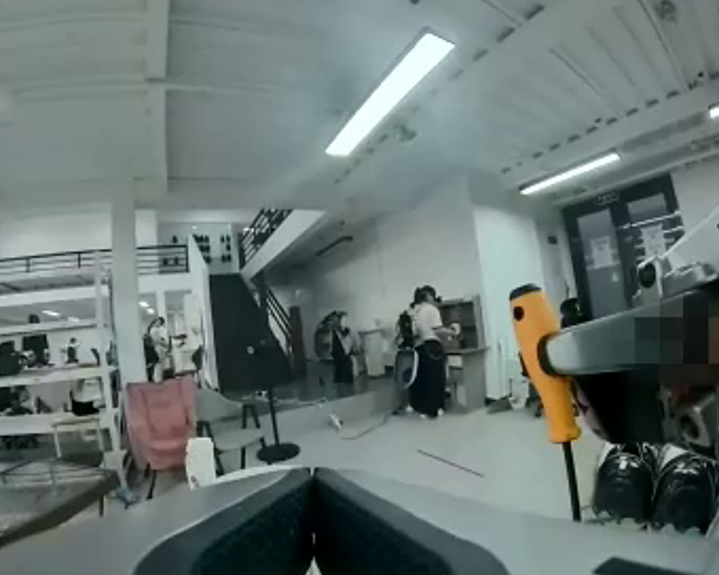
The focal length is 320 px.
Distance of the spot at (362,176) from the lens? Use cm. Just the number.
364.6
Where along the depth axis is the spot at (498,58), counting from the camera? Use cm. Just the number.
201.9
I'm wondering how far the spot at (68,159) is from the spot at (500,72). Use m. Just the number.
3.666
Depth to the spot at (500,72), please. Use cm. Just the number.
220.2
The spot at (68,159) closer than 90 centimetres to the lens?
no
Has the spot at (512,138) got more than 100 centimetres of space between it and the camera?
yes
